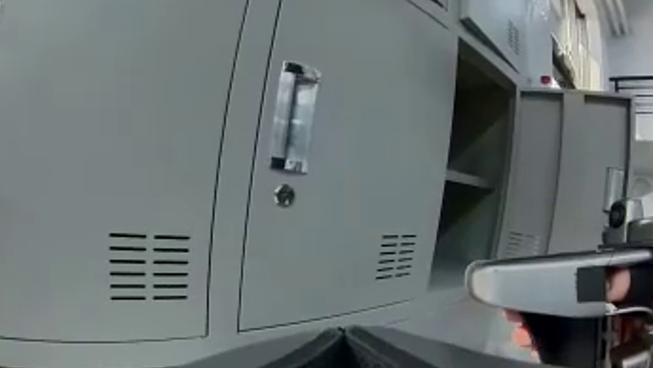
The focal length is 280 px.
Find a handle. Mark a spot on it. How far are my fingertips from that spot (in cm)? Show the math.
Where the fingertips would meet: pixel (352, 322), depth ~ 11.0 cm
Handle: pixel (298, 80), depth ~ 27.2 cm
Forward = object depth - fingertip depth = 27.2 - 11.0 = 16.2 cm
Right of the fingertips ~ -4.1 cm
Down from the fingertips ~ -16.4 cm
Total distance = sqrt(forward**2 + right**2 + down**2) = sqrt(16.2**2 + (-4.1)**2 + (-16.4)**2) = 23.4 cm
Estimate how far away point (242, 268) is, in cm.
26.3
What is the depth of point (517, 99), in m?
0.548
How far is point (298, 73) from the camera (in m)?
0.271
